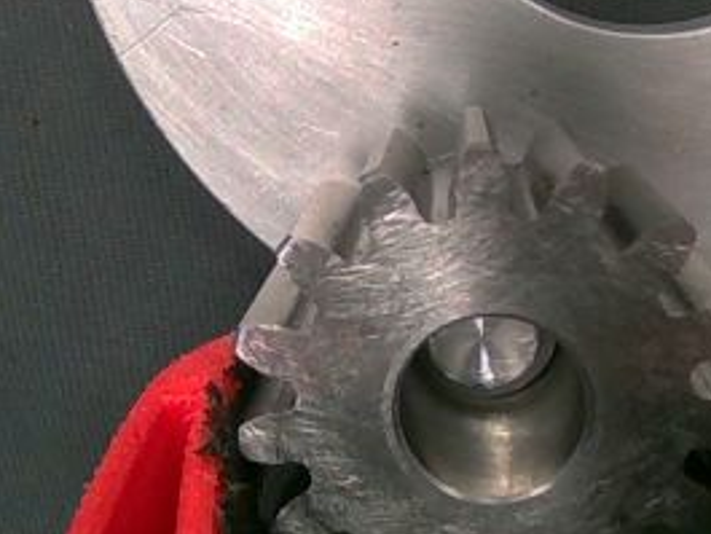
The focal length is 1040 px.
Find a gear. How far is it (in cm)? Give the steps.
Pixel: (486, 336)
Edges: (279, 266), (696, 511)
Apparent span = √((696 - 279)² + (511 - 266)²) = 484 px
True span ≈ 3.7 cm
Depth = focal length · true span / apparent span = 1040 · 3.7 / 484 = 8.0 cm
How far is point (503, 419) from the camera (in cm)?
8.4
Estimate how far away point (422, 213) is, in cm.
7.7
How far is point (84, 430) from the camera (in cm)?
13.9
